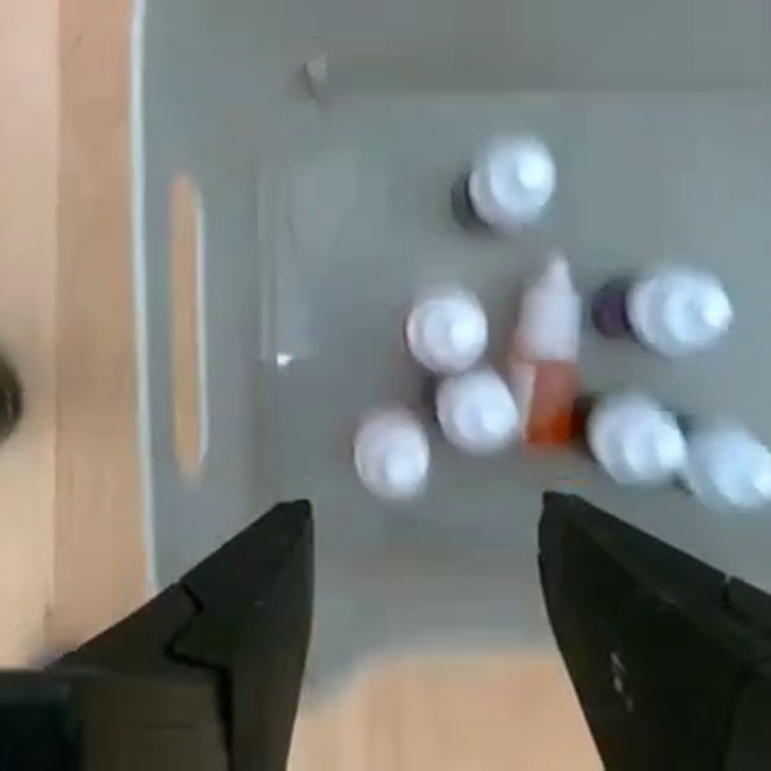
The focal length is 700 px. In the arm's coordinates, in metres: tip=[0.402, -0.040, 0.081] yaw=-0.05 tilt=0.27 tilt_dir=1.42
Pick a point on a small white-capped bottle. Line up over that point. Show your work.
Small white-capped bottle: at (476, 407)
Going straight down, the gripper lands at: (391, 448)
Offset right in the image ≈ 0.018 m
Offset up in the image ≈ 0.012 m
Image right, in the arm's axes = (cos(yaw), sin(yaw)) = (cos(-0.05), sin(-0.05)) = (0.999, -0.050)
Image up, in the arm's axes = (-sin(yaw), cos(yaw)) = (0.050, 0.999)
Move = offset right × image right + offset up × image up = 0.018 × (0.999, -0.050) + 0.012 × (0.050, 0.999) = (0.019, 0.011) m
Target = tip + move = (0.402, -0.040) + (0.019, 0.011) = (0.421, -0.029) m
Distance to move = √(0.019² + 0.011²) = 0.022 m
Lined up before the move (within 0.02 m)? 0.022 ≥ 0.02, so no
